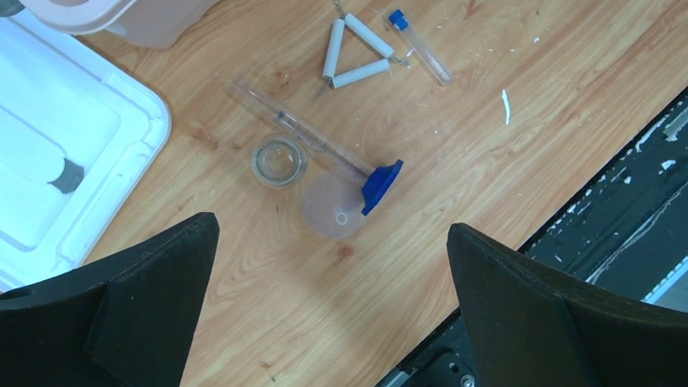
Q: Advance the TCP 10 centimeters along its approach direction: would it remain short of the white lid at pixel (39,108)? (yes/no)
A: yes
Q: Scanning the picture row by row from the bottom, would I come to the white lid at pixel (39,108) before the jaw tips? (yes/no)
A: no
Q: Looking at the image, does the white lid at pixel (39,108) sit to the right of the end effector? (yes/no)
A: no
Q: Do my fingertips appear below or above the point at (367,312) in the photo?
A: above
